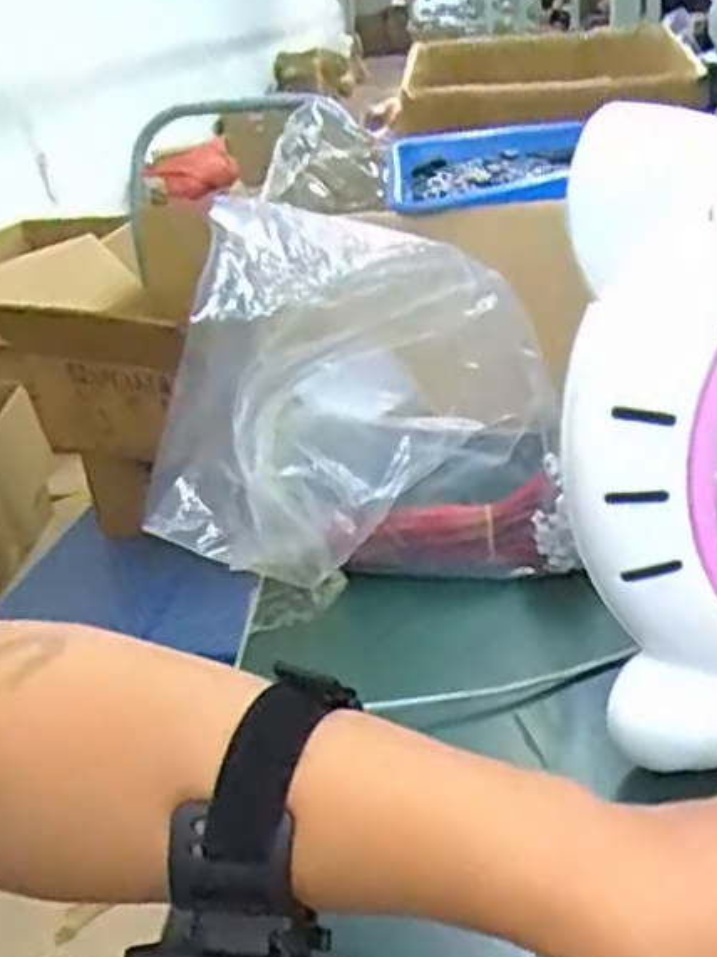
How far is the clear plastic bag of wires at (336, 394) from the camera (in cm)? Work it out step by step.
Edge pixels: (298, 95), (298, 617)
Real size ≈ 27.9 cm
Size in the image = 617 - 95 = 522 px
Focal length ≈ 970 px
Distance from the camera = focal length × real size / size in the image = 970 × 27.9 / 522 = 51.8 cm
